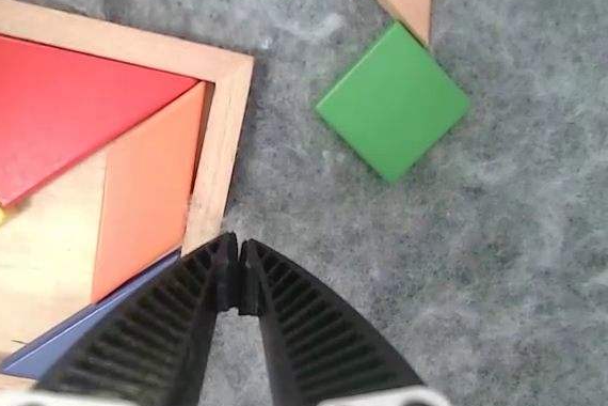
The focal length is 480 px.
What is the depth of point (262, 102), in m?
0.154
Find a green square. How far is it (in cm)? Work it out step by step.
Location: (396, 104)
Opposite edges: (351, 145), (436, 62)
Apparent size = √((436 − 351)² + (145 − 62)²) = 119 px
Real size ≈ 3.6 cm
Depth = focal length × real size / apparent size = 480 × 3.6 / 119 = 14.5 cm
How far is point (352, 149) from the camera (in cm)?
15.7
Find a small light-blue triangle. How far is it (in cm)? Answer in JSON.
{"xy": [30, 361], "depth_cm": 15.4}
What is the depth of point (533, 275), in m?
0.168
